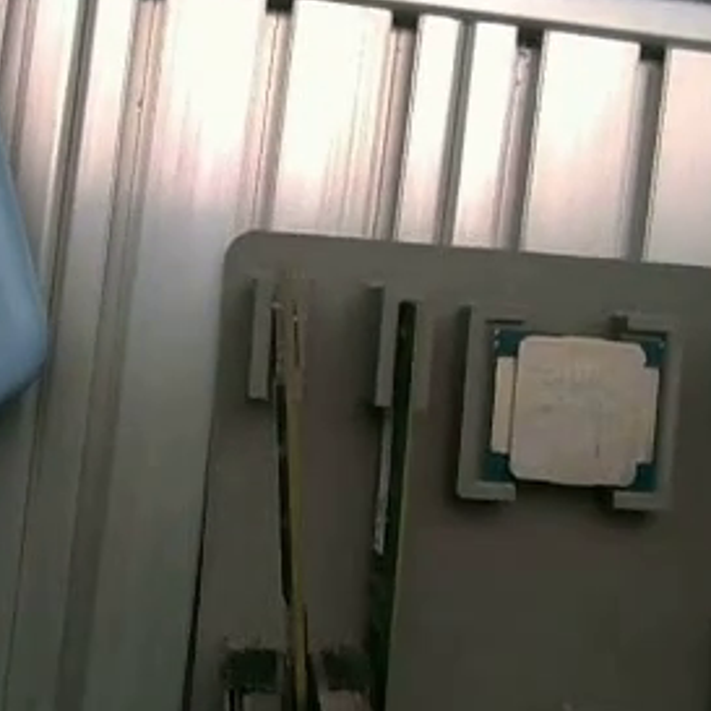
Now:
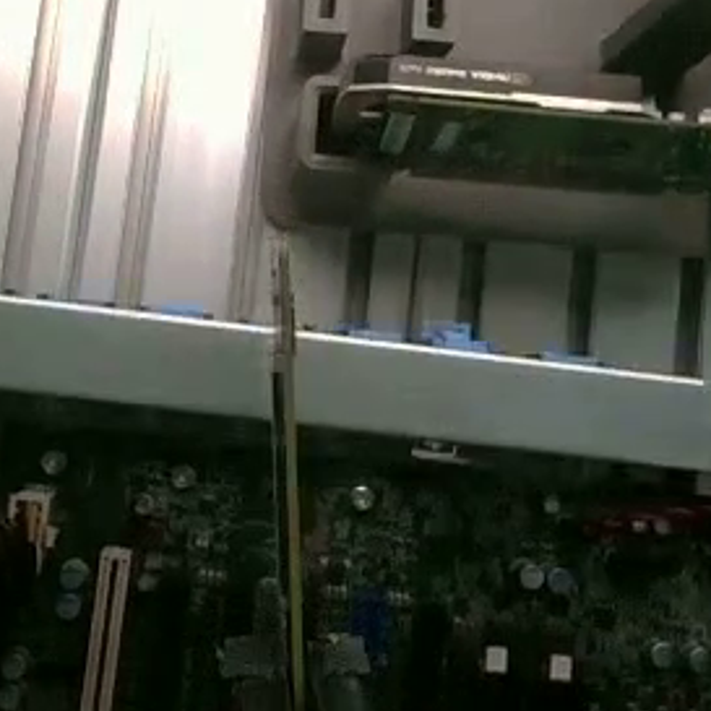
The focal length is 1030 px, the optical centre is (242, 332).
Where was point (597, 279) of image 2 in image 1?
out of view
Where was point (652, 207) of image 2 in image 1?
out of view
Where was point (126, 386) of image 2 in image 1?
out of view
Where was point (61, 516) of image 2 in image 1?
out of view
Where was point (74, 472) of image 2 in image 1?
out of view
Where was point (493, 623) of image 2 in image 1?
out of view
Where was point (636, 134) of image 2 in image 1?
out of view
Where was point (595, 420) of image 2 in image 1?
out of view
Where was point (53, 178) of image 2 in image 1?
out of view
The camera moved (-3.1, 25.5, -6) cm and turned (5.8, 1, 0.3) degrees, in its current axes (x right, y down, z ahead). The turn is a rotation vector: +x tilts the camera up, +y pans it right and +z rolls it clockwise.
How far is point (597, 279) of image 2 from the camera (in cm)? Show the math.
In image 1: out of view, so can't triangulate
Depth by eye: about 36.3 cm
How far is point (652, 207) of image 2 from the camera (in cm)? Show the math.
In image 1: out of view, so can't triangulate
Depth by eye: about 36.2 cm
